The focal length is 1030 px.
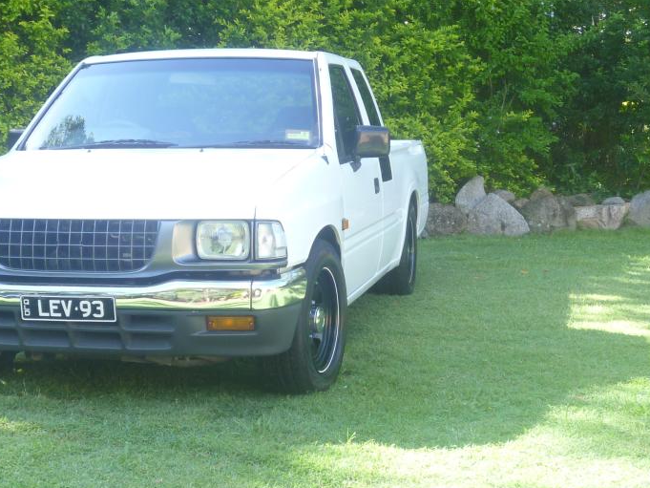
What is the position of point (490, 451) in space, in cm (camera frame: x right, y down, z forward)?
(66, 83, 417)

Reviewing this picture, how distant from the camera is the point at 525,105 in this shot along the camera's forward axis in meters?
12.8

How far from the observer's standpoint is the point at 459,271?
9.37 meters

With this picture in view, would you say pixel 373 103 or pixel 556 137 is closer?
pixel 373 103

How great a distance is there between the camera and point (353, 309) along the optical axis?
7.41 m

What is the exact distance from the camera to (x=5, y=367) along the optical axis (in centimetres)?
547

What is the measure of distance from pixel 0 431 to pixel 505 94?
30.8 feet

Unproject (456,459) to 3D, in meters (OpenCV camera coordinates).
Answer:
(0.51, 0.84, 4.07)

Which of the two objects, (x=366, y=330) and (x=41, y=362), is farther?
(x=366, y=330)

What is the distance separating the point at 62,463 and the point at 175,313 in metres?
0.83

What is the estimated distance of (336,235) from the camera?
544 centimetres

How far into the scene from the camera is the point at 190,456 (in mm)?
4099

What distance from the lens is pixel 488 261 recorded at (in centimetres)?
1003

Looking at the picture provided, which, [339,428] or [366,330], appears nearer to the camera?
[339,428]

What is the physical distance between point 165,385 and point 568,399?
78.0 inches

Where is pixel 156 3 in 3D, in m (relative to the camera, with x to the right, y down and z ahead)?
(-1.81, -2.57, 10.98)

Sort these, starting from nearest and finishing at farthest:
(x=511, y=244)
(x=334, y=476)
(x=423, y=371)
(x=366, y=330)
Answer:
(x=334, y=476) < (x=423, y=371) < (x=366, y=330) < (x=511, y=244)

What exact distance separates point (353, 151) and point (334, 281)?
0.96 metres

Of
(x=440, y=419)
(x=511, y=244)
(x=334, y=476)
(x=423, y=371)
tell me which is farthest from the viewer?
(x=511, y=244)

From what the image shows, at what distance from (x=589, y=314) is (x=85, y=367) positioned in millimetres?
3579

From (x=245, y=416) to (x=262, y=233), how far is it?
0.84m

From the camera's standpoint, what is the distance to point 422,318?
710 centimetres

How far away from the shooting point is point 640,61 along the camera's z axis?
41.3ft
